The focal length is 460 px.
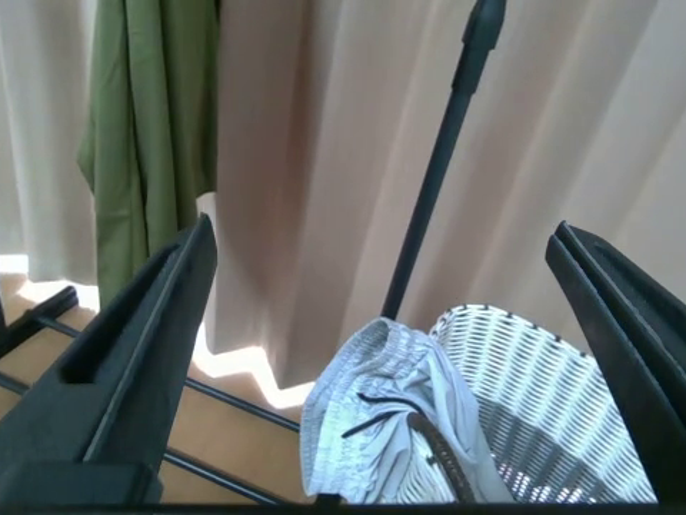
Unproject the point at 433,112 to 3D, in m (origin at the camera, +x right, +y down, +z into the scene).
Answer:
(0.136, -0.217, 0.698)

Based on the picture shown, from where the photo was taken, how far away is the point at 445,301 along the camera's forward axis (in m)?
0.851

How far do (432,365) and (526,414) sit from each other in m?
0.311

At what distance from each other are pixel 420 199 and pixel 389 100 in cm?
22.0

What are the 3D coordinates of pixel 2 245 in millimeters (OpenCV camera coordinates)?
(-747, -26, 1026)

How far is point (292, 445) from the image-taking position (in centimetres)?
91.6

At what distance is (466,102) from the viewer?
498 millimetres

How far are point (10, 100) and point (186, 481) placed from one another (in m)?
0.743

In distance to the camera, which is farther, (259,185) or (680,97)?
(259,185)

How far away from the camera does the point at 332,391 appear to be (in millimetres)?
477

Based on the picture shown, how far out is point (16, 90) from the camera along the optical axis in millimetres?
823

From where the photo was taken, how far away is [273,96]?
742mm

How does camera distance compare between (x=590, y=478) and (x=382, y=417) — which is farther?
(x=590, y=478)

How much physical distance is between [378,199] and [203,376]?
544 millimetres

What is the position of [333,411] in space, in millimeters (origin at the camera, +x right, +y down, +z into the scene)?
(-9, 152, 462)

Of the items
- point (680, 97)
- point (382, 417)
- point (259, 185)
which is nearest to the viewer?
point (382, 417)

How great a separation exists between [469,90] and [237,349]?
2.475ft

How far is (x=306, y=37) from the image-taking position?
686 millimetres

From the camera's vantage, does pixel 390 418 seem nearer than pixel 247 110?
Yes

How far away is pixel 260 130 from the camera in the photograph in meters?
0.781

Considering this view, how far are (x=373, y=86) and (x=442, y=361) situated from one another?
441 millimetres

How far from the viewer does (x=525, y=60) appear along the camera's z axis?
63.0 centimetres

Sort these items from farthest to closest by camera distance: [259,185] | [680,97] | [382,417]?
[259,185], [680,97], [382,417]
